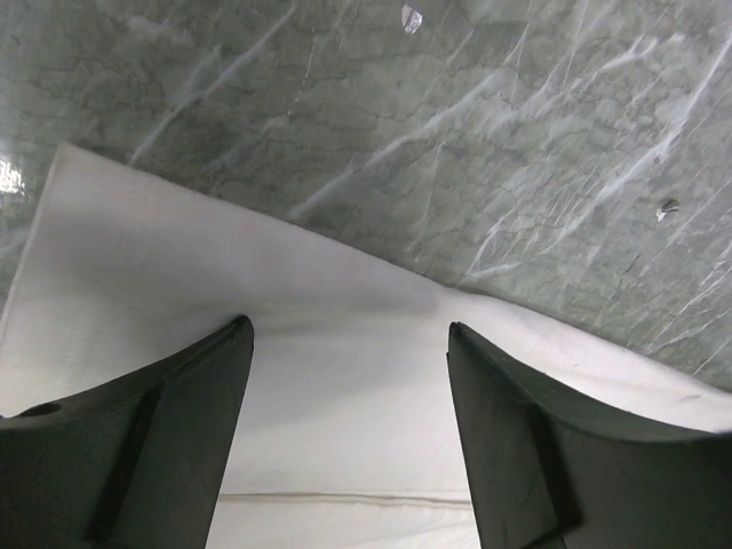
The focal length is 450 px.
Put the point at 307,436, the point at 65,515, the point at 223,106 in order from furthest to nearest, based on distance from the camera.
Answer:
the point at 307,436, the point at 223,106, the point at 65,515

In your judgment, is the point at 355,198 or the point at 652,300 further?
the point at 652,300

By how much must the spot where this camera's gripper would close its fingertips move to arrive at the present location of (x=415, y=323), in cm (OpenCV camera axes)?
(2.7, 0.1, 3.5)

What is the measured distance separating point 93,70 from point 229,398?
9.0 centimetres

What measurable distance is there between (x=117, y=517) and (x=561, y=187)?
183mm

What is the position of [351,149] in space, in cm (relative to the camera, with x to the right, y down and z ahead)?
(-0.4, -3.9, 13.7)

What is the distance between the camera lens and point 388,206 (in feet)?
0.504

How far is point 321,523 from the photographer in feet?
0.733

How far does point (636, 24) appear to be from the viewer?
160 millimetres

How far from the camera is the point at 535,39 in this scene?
146mm

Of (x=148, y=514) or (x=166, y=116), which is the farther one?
(x=166, y=116)

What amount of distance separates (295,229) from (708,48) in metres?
0.185

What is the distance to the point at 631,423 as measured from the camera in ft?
0.225

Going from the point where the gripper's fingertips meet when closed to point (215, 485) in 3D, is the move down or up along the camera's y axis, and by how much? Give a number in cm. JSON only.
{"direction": "down", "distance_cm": 3.9}

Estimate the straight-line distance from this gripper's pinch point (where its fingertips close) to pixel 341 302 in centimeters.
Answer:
1.5

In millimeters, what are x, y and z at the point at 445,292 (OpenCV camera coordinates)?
(33, 6, 185)

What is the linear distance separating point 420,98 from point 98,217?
9.8 cm

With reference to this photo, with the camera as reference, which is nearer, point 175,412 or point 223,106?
point 175,412

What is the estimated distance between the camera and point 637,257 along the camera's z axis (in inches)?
9.38

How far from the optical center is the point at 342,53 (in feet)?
0.400

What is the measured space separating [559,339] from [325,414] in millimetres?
132

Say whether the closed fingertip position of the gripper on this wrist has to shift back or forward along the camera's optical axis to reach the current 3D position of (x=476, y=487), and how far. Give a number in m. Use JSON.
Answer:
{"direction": "back", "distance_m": 0.037}

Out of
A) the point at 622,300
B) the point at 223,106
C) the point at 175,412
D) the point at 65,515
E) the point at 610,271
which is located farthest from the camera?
the point at 622,300

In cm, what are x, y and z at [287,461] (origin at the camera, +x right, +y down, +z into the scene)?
(-3.3, 8.0, 19.3)

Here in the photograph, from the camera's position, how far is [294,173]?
5.25 inches

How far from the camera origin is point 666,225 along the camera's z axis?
0.769 ft

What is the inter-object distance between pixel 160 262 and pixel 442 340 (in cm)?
12.1
